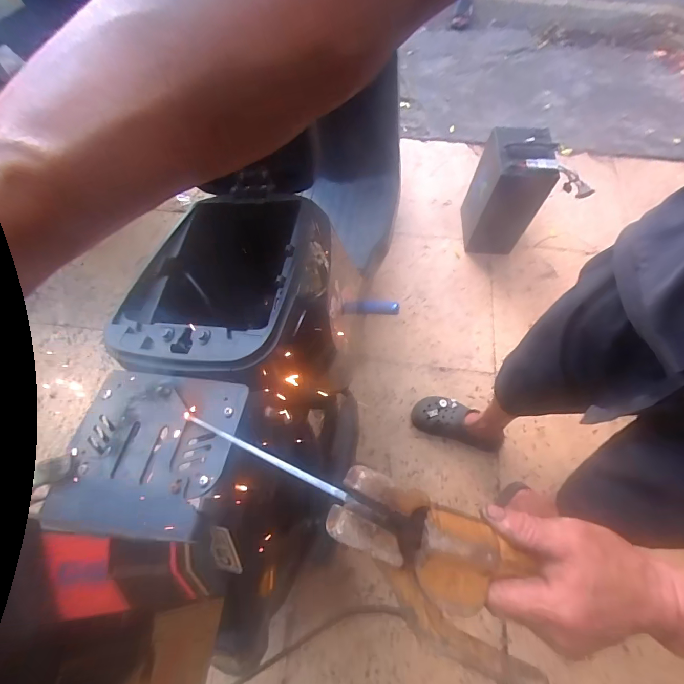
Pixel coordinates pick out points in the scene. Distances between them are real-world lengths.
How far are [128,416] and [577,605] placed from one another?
0.480 meters

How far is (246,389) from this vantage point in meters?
0.479

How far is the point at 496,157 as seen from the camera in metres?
0.982

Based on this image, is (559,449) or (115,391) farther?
(559,449)

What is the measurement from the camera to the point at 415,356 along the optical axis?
1.186 metres

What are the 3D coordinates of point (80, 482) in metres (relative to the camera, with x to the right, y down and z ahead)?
(-0.297, 0.159, 0.445)

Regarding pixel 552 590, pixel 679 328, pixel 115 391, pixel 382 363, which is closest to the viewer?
pixel 552 590

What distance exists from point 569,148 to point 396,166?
0.869m

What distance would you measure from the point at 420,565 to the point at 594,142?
5.563ft

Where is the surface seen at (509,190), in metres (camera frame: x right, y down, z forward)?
(0.443, -0.400, 1.033)

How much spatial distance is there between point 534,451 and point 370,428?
45.1 centimetres

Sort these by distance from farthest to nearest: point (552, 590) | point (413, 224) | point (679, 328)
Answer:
point (413, 224), point (679, 328), point (552, 590)

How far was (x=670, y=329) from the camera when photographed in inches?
16.11

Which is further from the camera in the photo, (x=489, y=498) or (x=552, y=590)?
(x=489, y=498)

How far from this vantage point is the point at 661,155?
142.6 cm

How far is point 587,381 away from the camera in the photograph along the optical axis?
553mm

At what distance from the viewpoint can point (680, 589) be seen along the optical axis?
0.802 feet

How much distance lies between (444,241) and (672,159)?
0.905 meters

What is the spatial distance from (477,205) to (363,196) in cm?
42.1

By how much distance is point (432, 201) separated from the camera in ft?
4.525

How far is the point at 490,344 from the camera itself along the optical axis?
118.5 cm

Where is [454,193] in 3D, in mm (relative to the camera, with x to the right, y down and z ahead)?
(396, -522, 1378)

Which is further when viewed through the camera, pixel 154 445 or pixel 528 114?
pixel 528 114
